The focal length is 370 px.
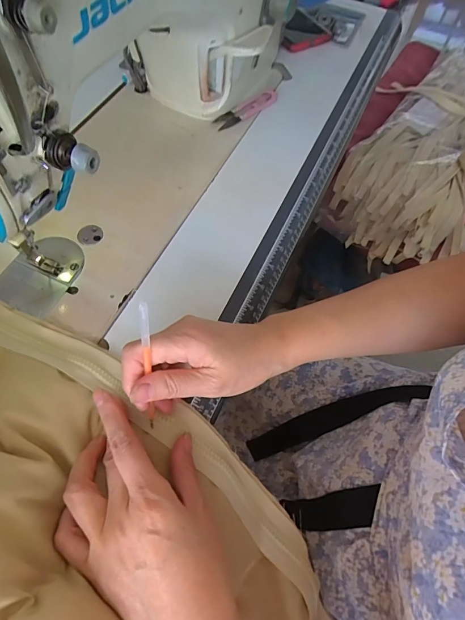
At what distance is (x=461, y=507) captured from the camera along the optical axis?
19.4 cm

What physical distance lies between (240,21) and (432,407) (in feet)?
1.302

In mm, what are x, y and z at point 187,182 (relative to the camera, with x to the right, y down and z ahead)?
(-50, -141, 407)

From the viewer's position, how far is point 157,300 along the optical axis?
33.7cm

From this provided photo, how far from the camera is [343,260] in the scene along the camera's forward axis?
974mm

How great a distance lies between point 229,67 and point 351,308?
300 millimetres

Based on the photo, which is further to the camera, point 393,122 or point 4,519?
point 393,122

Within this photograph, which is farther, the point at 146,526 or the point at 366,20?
the point at 366,20

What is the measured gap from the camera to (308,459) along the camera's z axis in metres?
0.421

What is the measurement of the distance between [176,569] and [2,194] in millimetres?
248

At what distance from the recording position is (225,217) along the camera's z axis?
0.390 metres

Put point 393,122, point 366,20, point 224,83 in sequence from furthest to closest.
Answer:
point 393,122 → point 366,20 → point 224,83

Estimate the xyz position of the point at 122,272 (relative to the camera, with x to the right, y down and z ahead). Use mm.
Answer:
(-105, -36, 348)

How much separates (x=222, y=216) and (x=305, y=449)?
0.289 meters

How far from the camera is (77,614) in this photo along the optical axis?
0.195 m

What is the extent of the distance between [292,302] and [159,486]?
94.6 centimetres

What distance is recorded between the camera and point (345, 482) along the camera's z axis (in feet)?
1.148

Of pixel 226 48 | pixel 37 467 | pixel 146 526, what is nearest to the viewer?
pixel 146 526

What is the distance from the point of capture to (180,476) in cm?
25.3

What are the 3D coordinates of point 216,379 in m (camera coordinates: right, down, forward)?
(-0.011, 0.048, 0.254)

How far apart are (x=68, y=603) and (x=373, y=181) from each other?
0.715 metres

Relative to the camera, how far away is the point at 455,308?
30.0 centimetres

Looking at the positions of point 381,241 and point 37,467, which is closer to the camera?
point 37,467
